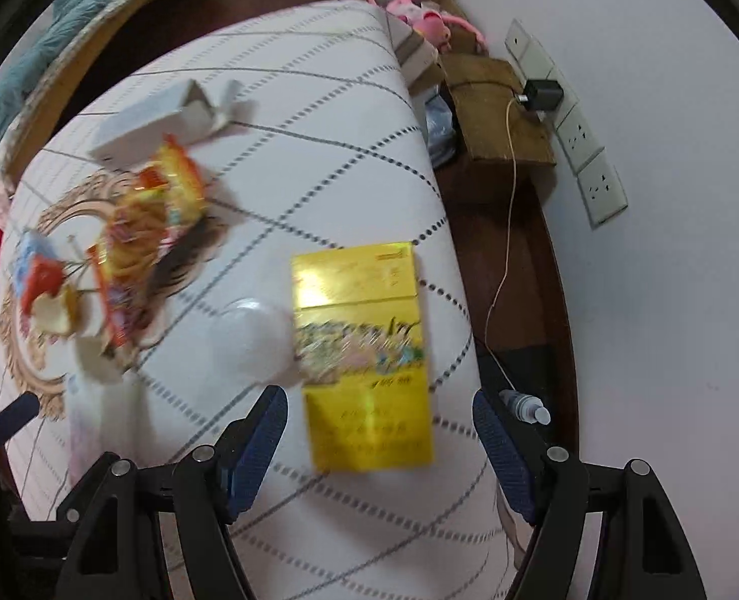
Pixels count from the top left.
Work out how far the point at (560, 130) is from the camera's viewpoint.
37.5 cm.
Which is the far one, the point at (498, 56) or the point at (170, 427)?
The point at (498, 56).
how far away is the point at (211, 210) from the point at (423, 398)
15.3 cm.
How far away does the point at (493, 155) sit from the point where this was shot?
40.7 cm.
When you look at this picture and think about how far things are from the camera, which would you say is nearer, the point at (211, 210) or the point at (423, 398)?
The point at (423, 398).
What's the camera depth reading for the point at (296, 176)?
15.9 cm.
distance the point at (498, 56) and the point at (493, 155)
32.0 cm.
